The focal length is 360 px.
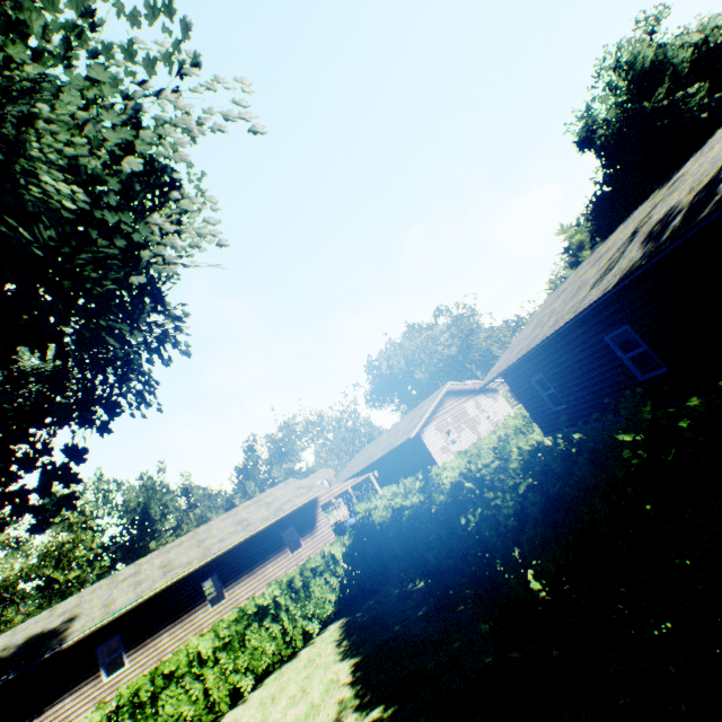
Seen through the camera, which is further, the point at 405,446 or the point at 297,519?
the point at 405,446

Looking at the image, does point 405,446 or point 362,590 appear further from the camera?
point 405,446

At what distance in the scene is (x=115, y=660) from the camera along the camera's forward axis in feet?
80.7

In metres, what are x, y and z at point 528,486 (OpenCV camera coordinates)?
(1.87, 1.41, 4.04)

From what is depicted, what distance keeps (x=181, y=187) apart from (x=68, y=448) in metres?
9.41

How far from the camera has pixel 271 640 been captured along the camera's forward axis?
472 inches

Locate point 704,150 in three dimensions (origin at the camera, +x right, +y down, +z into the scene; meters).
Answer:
(9.63, -5.90, 10.12)

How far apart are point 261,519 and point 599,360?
2050 cm

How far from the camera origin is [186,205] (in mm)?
10656

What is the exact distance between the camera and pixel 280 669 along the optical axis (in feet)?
38.7

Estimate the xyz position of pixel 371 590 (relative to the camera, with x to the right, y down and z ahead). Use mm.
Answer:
(416, 8918, 14023)

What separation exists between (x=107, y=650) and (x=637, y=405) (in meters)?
34.9

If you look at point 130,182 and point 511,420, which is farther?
point 511,420

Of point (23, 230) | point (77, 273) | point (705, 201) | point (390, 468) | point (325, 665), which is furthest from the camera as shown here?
point (390, 468)

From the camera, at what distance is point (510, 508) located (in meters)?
4.02

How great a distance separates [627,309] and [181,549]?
86.3ft

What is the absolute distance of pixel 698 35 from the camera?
43.7m

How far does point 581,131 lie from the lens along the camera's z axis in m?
52.7

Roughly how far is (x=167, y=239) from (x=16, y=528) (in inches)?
1542

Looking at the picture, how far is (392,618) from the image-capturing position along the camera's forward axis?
10445mm

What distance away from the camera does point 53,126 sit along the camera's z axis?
15.7 ft

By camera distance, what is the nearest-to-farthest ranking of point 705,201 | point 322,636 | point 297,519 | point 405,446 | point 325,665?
point 705,201 → point 325,665 → point 322,636 → point 297,519 → point 405,446

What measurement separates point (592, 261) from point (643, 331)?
5.51 metres
